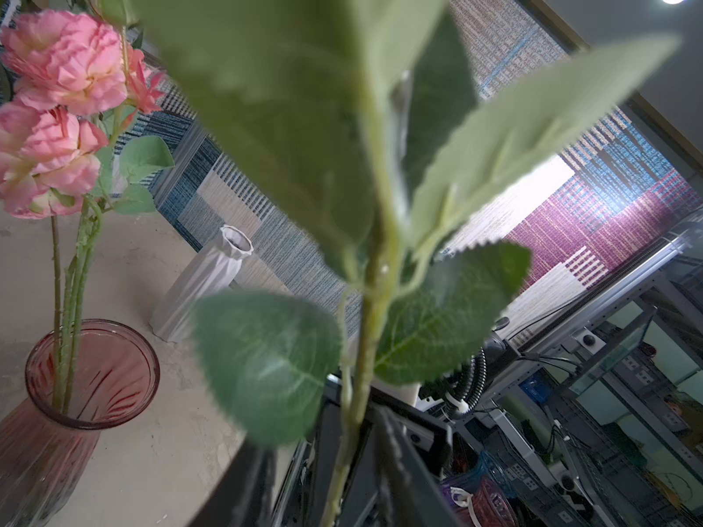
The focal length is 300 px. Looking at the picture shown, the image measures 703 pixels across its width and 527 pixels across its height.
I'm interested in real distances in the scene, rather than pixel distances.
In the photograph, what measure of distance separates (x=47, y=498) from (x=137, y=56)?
1.266ft

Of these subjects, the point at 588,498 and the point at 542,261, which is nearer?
the point at 588,498

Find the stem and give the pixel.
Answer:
(360, 401)

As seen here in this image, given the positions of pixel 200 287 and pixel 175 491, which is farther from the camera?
pixel 200 287

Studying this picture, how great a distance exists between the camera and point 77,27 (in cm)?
15.5

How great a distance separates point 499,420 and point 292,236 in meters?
0.714

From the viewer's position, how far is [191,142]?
0.804 metres

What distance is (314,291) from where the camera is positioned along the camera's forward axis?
0.857 meters

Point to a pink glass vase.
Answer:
(59, 411)

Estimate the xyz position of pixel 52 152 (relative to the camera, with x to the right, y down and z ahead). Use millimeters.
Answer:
(-177, -61, 158)

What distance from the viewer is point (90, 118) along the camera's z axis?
0.186 m

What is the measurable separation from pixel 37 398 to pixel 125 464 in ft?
0.871

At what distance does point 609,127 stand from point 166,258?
3.473 feet

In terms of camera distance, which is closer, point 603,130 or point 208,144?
point 603,130

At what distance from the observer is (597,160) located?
70.0 centimetres

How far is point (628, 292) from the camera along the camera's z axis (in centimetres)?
73.6

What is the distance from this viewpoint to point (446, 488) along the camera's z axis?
0.068 metres

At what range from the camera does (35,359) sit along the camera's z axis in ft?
0.685

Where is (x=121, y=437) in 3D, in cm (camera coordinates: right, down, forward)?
(-32.9, 23.2, 40.2)
